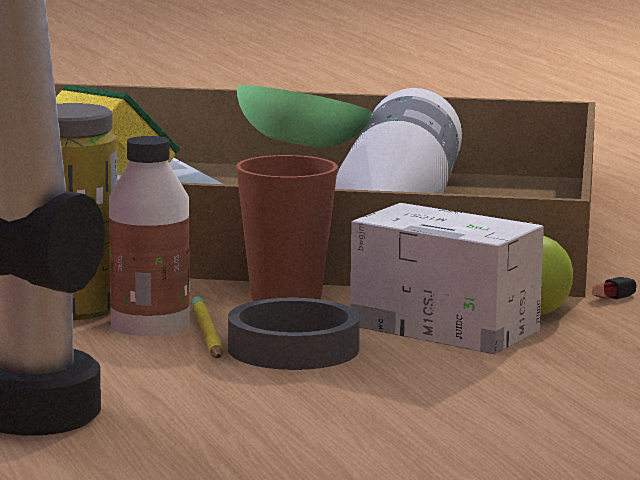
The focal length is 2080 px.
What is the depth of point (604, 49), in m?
2.693
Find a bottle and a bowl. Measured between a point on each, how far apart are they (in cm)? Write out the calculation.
Bottle: at (149, 243), depth ~ 145.4 cm
Bowl: at (301, 116), depth ~ 178.1 cm
Gap in the image plane ~ 15.0 cm
Depth gap = 178.1 - 145.4 = 32.7 cm
Straight-line distance = sqrt(gap in the image plane**2 + depth gap**2) = sqrt(15.0**2 + 32.7**2) = 36.0 cm
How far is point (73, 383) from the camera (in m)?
1.271
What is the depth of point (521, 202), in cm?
156.6
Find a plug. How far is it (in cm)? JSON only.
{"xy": [615, 288], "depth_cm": 156.8}
